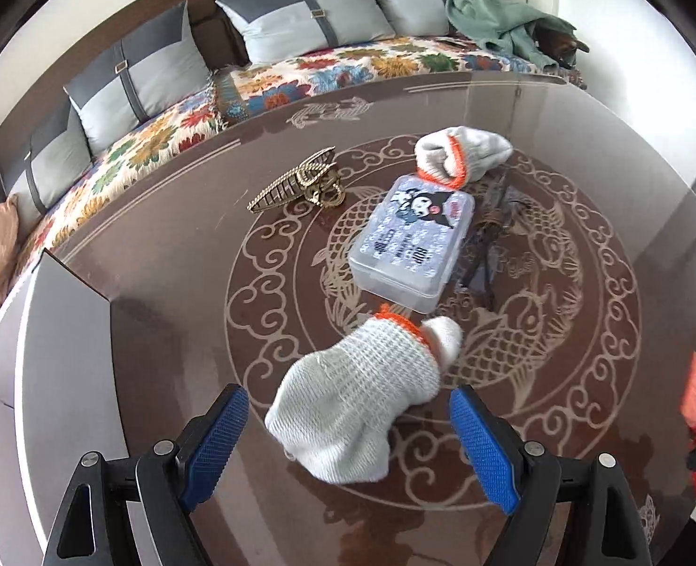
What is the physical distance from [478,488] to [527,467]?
9.1cm

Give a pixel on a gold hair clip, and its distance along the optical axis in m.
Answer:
(301, 179), 0.228 m

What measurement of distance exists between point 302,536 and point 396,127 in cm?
38.8

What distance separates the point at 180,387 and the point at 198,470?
0.466 feet

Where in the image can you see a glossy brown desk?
(588, 181)

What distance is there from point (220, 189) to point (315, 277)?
17.2cm

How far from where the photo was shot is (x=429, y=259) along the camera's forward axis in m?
0.164

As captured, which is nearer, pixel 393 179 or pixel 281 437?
pixel 281 437

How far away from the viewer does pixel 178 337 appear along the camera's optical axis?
0.198 metres

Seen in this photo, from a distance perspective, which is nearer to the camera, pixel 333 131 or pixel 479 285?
pixel 479 285

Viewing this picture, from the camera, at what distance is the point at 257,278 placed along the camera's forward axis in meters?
0.215

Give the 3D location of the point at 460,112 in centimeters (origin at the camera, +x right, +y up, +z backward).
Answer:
(14.9, 23.3, -32.0)

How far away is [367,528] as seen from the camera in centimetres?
11.8

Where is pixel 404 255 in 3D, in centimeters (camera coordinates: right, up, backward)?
(3.3, 1.6, -16.7)

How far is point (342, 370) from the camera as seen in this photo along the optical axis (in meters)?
0.127

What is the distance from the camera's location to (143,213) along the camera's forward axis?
11.81 inches

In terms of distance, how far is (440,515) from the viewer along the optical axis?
117mm

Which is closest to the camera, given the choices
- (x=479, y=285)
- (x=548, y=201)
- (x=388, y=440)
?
(x=388, y=440)

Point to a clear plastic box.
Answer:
(412, 240)

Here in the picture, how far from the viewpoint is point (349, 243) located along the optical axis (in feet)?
0.720
